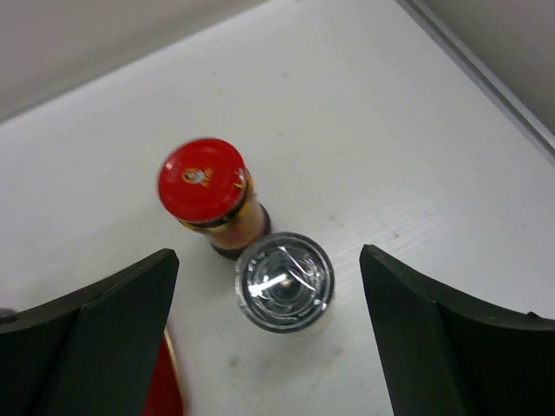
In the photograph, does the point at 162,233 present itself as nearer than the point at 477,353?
No

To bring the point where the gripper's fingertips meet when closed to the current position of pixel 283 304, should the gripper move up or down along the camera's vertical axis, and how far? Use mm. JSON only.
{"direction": "down", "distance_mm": 37}

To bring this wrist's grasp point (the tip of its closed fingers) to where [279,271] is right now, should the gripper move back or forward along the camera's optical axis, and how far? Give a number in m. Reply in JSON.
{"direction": "forward", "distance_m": 0.063}

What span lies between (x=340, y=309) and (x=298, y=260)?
13.5 centimetres

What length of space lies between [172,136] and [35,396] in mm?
392

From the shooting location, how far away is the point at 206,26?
1.622 feet

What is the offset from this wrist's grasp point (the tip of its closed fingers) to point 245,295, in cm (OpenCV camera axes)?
(-1.5, 3.3, 6.1)

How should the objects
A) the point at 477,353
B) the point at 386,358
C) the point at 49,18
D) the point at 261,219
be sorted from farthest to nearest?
the point at 49,18 → the point at 261,219 → the point at 386,358 → the point at 477,353

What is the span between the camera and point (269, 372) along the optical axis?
1.022 ft

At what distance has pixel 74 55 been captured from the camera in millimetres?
465

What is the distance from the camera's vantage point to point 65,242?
15.34 inches

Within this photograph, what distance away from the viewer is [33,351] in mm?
63

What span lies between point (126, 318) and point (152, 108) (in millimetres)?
404

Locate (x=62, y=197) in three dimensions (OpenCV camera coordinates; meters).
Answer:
(-0.266, -0.017, 0.413)

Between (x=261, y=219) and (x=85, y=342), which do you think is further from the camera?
(x=261, y=219)

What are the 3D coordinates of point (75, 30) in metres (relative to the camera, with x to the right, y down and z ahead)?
(-0.265, -0.234, 0.438)

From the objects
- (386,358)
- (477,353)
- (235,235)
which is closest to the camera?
(477,353)

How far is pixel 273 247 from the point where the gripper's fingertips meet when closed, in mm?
69

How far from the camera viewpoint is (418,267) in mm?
328

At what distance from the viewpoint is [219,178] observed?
0.237 meters

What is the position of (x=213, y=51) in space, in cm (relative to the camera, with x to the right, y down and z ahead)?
(-9.1, -22.1, 47.0)

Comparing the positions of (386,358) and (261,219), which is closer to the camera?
(386,358)

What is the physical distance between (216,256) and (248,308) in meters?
0.159

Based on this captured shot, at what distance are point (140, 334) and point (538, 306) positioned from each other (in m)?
0.341

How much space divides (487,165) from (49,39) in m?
0.550

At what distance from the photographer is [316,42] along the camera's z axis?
452 mm

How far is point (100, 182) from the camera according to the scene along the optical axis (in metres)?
0.414
